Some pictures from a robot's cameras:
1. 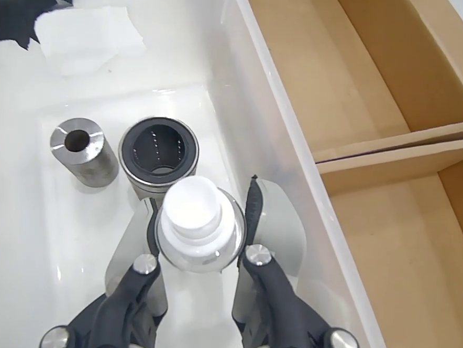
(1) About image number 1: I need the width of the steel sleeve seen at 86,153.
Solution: roughly 3.6 centimeters
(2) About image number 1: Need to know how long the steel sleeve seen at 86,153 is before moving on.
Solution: Roughly 5.7 centimeters at its longest.
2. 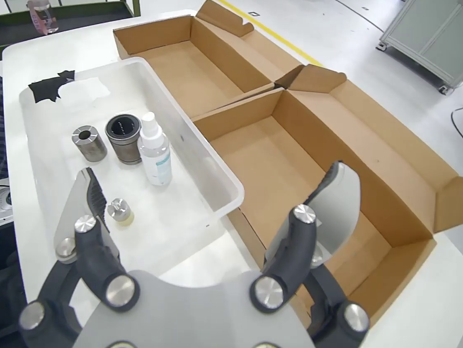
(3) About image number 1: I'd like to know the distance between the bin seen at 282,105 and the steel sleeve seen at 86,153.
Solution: It's about 13.5 centimeters.
